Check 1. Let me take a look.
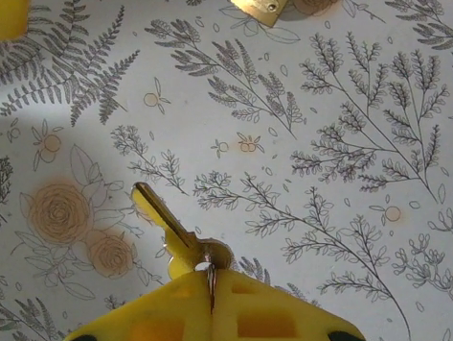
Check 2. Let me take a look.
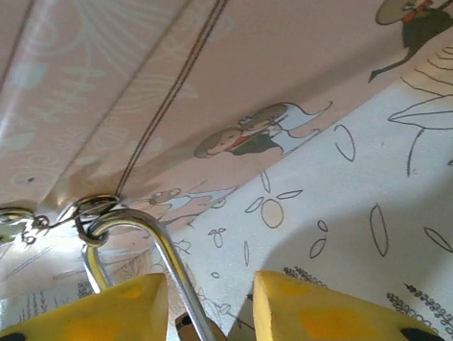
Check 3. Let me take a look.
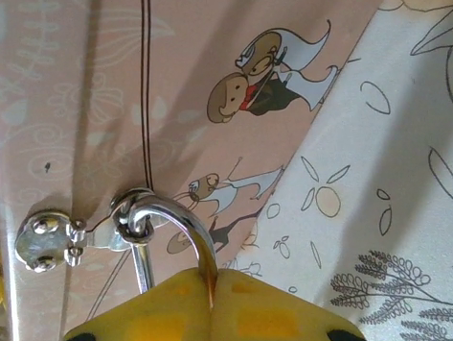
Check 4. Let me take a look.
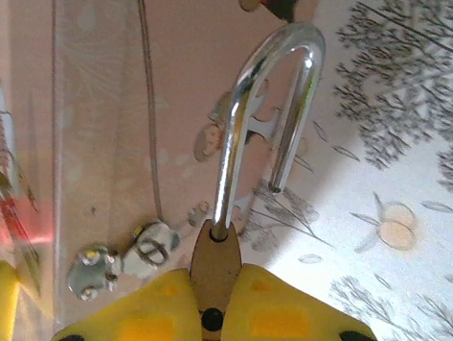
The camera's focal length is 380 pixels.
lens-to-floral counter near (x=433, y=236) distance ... 0.11 m
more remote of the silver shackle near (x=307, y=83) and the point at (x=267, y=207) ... The point at (x=267, y=207)
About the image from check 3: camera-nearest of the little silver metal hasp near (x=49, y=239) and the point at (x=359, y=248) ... The little silver metal hasp near (x=49, y=239)
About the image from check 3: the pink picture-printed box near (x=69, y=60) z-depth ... 0.06 m
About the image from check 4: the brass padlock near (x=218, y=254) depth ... 0.09 m
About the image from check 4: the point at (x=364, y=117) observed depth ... 0.12 m
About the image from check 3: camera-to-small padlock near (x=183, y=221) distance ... 0.09 m
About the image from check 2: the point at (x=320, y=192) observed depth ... 0.11 m
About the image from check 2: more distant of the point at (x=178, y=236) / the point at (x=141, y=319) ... The point at (x=178, y=236)
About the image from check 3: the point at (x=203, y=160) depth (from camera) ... 0.10 m
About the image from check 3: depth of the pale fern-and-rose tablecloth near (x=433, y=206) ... 0.09 m
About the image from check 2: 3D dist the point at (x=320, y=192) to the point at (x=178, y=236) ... 0.07 m
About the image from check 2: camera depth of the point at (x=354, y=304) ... 0.07 m
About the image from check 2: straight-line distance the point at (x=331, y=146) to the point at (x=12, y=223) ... 0.08 m
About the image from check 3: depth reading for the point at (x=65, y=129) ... 0.07 m
